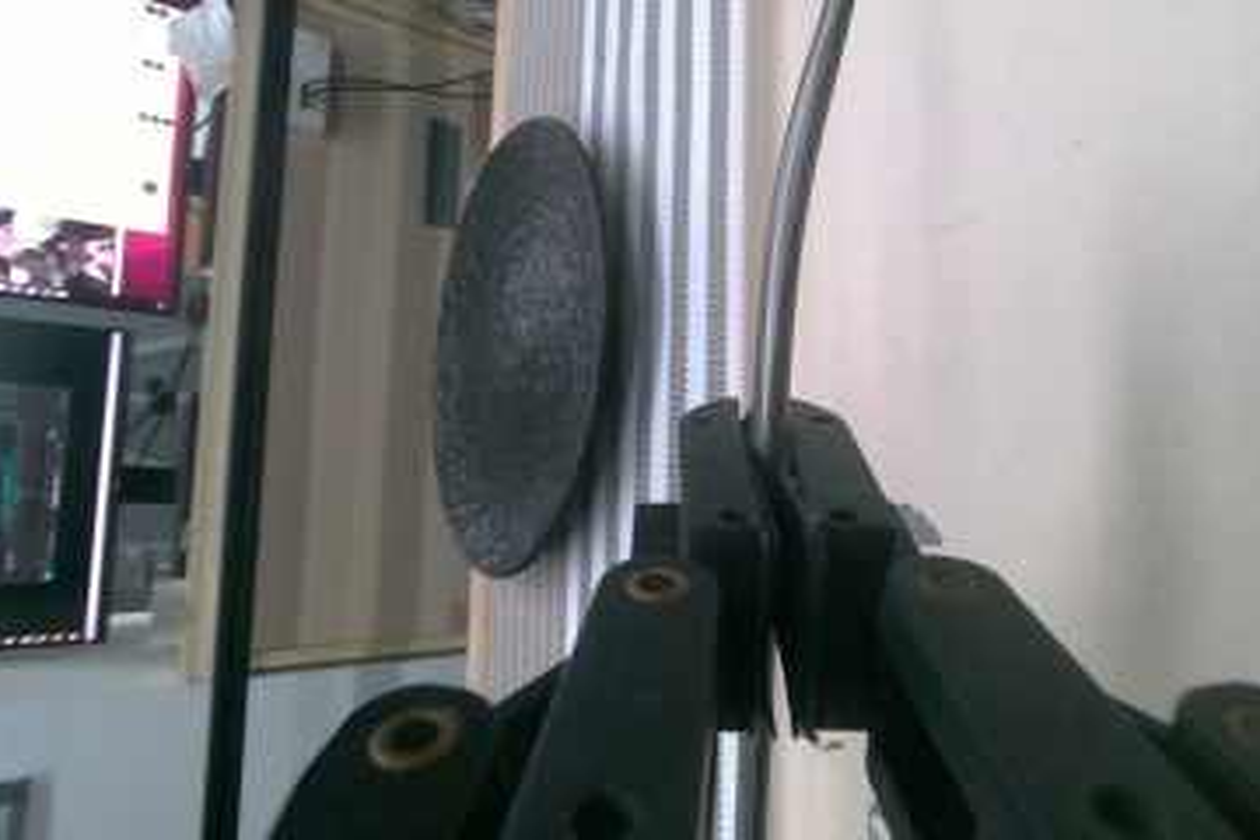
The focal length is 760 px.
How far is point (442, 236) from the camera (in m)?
1.464
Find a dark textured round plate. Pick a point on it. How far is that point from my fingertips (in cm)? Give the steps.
Where the fingertips would meet: at (741, 468), depth ≈ 11.4 cm
Dark textured round plate: at (523, 313), depth ≈ 36.8 cm
Ahead = object depth − fingertip depth = 36.8 − 11.4 = 25.4 cm
Right of the fingertips ≈ -8.4 cm
Down from the fingertips ≈ -5.8 cm
Total distance = √(ahead² + right² + down²) = √(25.4² + (-8.4)² + (-5.8)²) = 27.4 cm
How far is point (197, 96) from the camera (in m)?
1.472
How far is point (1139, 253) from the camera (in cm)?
13.7
